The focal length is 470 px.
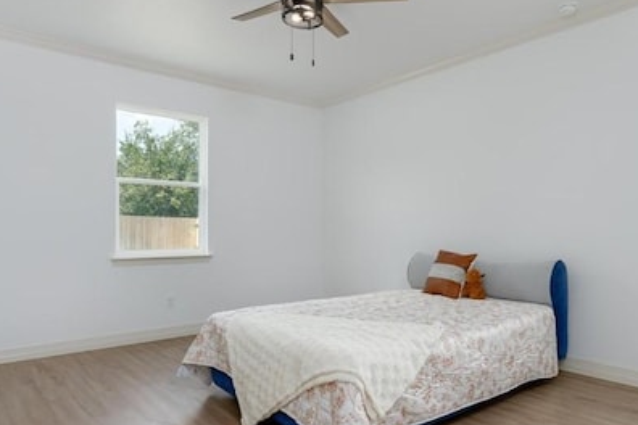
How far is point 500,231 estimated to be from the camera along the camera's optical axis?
399cm

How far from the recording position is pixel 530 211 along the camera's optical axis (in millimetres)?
3755

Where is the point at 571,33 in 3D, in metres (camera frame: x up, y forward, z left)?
(1.42, 3.50, -2.00)

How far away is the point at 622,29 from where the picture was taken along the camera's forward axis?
319 cm

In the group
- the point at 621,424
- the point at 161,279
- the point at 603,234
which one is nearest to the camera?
the point at 621,424

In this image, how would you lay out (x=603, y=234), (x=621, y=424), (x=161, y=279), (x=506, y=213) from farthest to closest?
(x=161, y=279), (x=506, y=213), (x=603, y=234), (x=621, y=424)

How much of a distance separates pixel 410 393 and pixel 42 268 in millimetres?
3504

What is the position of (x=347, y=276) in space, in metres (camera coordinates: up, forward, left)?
(-0.79, 5.78, -0.37)

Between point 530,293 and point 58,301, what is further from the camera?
point 58,301

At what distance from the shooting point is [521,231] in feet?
12.5

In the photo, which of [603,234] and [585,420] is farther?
[603,234]

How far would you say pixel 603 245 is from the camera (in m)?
3.26

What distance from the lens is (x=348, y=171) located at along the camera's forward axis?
582 cm

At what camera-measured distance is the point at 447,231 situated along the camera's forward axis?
4.49 metres

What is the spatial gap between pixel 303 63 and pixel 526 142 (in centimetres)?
227

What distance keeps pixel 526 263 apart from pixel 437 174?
142cm

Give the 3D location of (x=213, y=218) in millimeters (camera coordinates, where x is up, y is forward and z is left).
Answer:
(-64, 5331, 1122)

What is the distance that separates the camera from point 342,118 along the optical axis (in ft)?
19.5

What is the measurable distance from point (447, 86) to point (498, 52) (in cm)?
62

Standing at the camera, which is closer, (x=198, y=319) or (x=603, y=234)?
(x=603, y=234)

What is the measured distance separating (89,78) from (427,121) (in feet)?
10.6

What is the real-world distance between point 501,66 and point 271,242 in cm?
326

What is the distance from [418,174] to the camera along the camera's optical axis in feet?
15.9
